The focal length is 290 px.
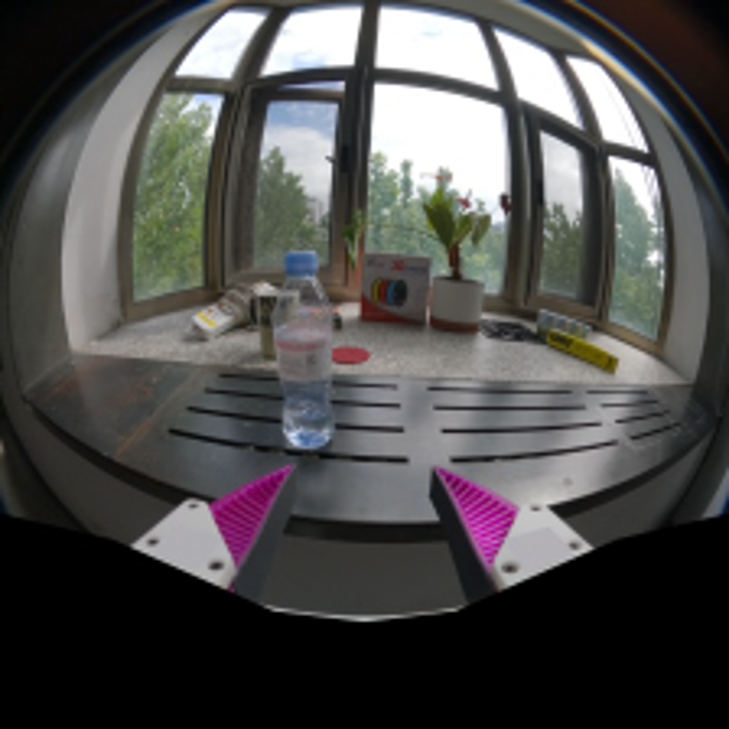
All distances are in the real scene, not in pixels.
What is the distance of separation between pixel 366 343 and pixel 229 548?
2.017ft

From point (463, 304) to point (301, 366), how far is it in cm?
62.9

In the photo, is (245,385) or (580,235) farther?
(580,235)

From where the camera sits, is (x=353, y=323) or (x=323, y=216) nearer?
(x=353, y=323)

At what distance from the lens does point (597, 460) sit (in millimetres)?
281

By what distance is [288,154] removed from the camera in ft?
3.048

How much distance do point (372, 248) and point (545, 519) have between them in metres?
1.172

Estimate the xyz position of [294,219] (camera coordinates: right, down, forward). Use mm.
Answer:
(-291, -597, 1050)

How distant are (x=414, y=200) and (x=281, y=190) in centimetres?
56.1

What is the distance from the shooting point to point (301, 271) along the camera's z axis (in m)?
0.256

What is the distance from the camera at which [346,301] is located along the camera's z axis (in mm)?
1126

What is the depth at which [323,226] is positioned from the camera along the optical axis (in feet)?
3.485

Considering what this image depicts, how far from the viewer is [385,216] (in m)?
1.065

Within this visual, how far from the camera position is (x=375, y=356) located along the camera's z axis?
595 millimetres

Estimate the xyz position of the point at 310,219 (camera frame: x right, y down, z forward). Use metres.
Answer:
(-0.222, -0.591, 1.050)

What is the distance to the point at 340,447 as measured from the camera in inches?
12.92

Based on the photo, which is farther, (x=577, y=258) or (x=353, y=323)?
(x=577, y=258)

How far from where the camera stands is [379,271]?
0.819 meters

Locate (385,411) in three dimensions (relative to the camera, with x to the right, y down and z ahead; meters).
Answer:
(0.030, 0.069, 0.403)

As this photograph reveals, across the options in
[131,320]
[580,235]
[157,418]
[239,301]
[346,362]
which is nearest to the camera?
[157,418]

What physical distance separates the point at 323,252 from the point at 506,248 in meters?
0.802

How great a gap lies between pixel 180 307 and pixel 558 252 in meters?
1.727

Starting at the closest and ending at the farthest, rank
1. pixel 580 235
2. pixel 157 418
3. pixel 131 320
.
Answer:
pixel 157 418 → pixel 131 320 → pixel 580 235
